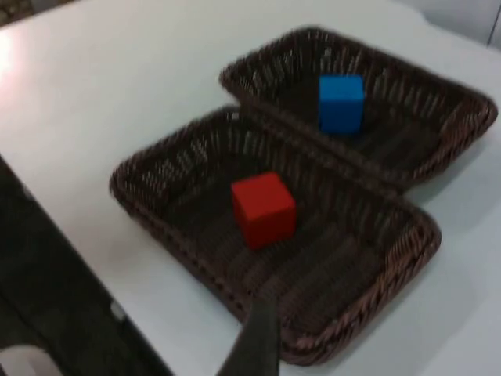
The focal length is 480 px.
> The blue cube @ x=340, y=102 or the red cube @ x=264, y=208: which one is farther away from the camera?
My answer is the blue cube.
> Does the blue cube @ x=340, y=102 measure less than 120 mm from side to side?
yep
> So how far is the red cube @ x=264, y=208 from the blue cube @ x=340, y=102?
It comes to 0.184 m.
